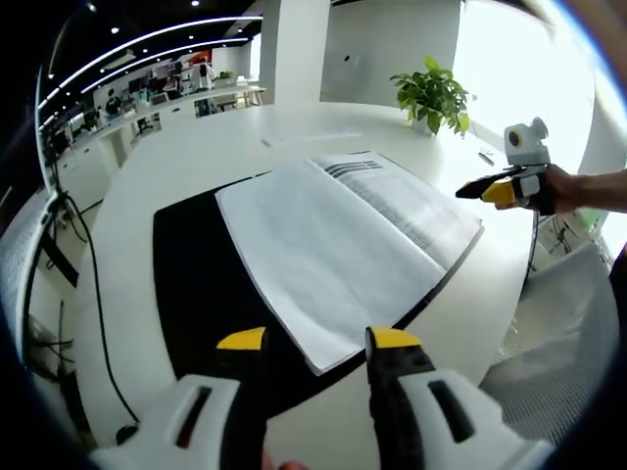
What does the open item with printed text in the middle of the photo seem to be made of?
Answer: It seems to be made of paper.
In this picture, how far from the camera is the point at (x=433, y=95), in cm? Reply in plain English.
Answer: Its depth is about 58.9cm.
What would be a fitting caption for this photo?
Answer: A gripper with yellow-tipped fingers faces an open printed booklet, while a hand holds another gripper nearby.
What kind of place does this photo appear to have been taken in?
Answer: An open-plan office
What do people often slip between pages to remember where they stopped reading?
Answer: A bookmark
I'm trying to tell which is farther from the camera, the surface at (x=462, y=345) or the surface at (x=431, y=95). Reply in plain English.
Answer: Probably the surface at (x=431, y=95).
